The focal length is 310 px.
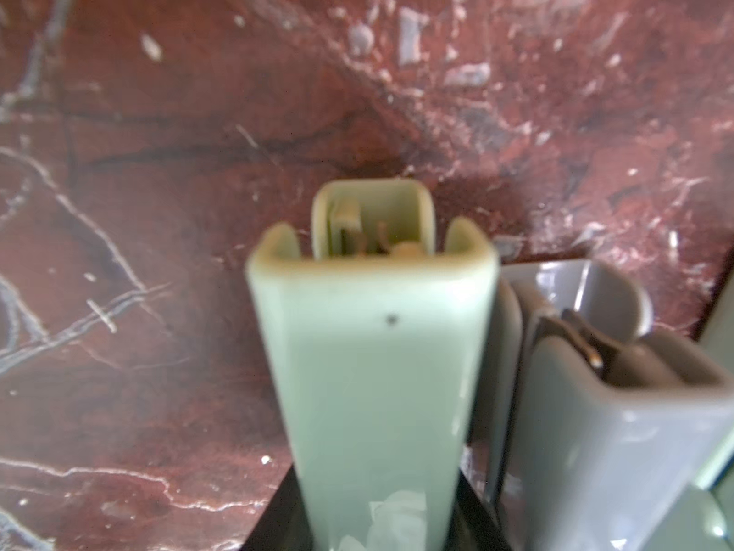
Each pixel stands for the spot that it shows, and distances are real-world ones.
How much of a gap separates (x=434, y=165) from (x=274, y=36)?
0.035 m

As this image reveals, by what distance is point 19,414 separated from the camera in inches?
3.58

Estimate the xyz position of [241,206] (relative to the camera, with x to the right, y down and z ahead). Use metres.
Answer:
(-0.026, -0.014, 0.065)

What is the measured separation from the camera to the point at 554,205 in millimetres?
65

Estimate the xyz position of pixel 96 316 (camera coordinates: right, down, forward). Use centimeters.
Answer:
(-6.6, 0.9, 7.6)

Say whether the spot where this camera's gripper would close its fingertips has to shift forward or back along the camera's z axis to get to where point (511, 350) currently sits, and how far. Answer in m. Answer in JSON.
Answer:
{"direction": "back", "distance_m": 0.036}

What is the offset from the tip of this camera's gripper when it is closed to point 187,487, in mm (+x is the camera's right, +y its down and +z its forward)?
(-63, 18, 11)

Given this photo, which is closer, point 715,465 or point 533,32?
point 533,32

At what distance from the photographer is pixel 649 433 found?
4.0cm

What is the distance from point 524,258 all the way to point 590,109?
2.9 cm

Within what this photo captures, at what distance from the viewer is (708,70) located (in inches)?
2.13

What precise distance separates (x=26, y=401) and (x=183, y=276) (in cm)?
6.6

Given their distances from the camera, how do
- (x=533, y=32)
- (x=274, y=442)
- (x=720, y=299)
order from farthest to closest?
(x=274, y=442), (x=720, y=299), (x=533, y=32)

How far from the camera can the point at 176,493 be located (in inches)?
4.24

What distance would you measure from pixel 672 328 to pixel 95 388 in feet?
0.509

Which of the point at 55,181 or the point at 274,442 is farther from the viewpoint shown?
the point at 274,442

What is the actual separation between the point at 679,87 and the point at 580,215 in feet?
0.083

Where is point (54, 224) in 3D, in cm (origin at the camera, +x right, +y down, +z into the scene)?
(-6.7, -1.0, 6.6)

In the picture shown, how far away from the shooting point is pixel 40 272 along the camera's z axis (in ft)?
0.233

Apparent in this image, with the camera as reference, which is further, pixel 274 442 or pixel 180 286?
pixel 274 442

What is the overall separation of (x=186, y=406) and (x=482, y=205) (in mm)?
94

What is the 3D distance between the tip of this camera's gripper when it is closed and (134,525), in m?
0.098

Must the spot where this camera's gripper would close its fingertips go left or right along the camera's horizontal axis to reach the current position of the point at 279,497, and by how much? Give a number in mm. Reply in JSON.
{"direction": "left", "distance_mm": 21}

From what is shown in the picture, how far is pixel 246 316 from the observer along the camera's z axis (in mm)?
76

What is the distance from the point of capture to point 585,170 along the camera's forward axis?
0.062m

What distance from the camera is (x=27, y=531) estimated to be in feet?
0.386

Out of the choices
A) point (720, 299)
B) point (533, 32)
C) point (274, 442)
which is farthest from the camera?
point (274, 442)
